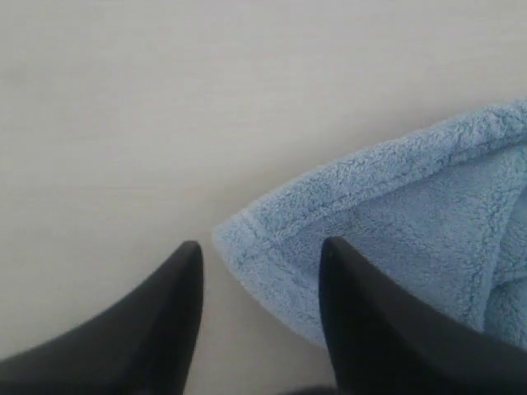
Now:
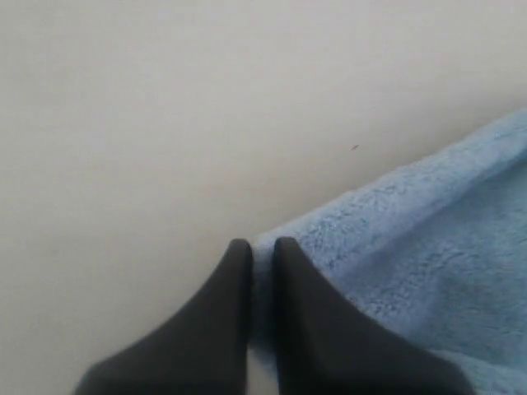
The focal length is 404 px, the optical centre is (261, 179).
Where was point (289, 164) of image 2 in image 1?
[281, 178]
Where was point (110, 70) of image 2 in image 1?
[126, 102]
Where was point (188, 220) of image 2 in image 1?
[194, 228]
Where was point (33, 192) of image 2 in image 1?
[63, 207]
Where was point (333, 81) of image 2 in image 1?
[317, 104]
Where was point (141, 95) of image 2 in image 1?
[152, 122]
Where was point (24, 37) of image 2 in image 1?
[55, 78]
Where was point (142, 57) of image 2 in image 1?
[152, 90]
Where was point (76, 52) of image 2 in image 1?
[98, 88]
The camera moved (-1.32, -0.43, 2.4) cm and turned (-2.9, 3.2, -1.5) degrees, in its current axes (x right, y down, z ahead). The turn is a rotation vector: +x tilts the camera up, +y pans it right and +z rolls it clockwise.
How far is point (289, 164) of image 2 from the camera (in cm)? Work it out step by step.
Same point in image 1: (281, 178)
Lens distortion: small
Without the rotation = (281, 178) rotated by (2.9, -3.2, 1.5) degrees = (259, 158)
Shift in x = 259 - 289 = -30 px
Pixels from centre = 259 - 261 = -2 px
Depth = (focal length × move right - pixels from centre × move ahead) / shift = (404 × (-1.32) - (-2) × 2.4) / (-30) = (-533.28 - (-4.8)) / (-30) = -528.48 / (-30) = 17.6 cm
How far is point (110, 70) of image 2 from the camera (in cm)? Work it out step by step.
Same point in image 1: (126, 102)
Lens distortion: small
Without the rotation = (126, 102) rotated by (2.9, -3.2, 1.5) degrees = (101, 75)
Shift in x = 101 - 110 = -9 px, too small to triangulate
Estimated depth ≈ 16.7 cm
